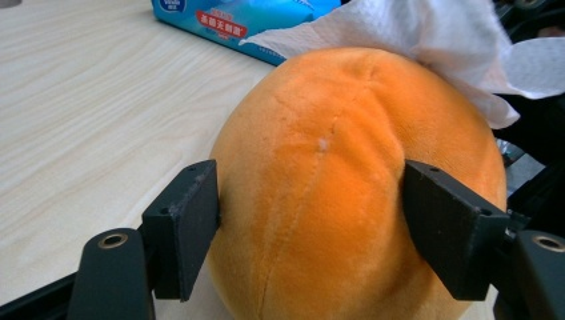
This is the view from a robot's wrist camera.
Question: Give the depth of the spot at (445,260) relative to the camera. Report lengths in m. Tell me briefly.
Answer: About 0.074 m from the camera.

Question: How far from the camera would you say the spot at (245,110) is? Report lengths in m. Tell me briefly.
Answer: The depth is 0.117 m.

Question: Which is nearest the camera out of the spot at (421,78) and the spot at (149,126)? Tell me briefly.
Answer: The spot at (421,78).

Question: Need the farther of the spot at (193,215) and the spot at (499,186) from the camera. Tell me briefly.
Answer: It would be the spot at (499,186).

